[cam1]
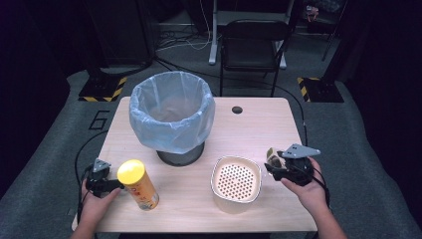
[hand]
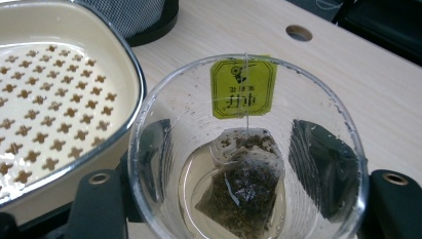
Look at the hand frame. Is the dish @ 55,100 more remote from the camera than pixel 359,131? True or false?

false

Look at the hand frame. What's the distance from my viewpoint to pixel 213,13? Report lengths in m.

The depth is 0.406m.

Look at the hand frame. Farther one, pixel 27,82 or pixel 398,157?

Pixel 398,157, by depth.

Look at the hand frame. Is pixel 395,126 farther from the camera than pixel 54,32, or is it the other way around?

I'd go with pixel 395,126.

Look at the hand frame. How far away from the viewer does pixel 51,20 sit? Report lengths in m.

About 0.161m from the camera.

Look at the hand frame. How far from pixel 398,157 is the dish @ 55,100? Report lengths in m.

That's roughly 0.360m.

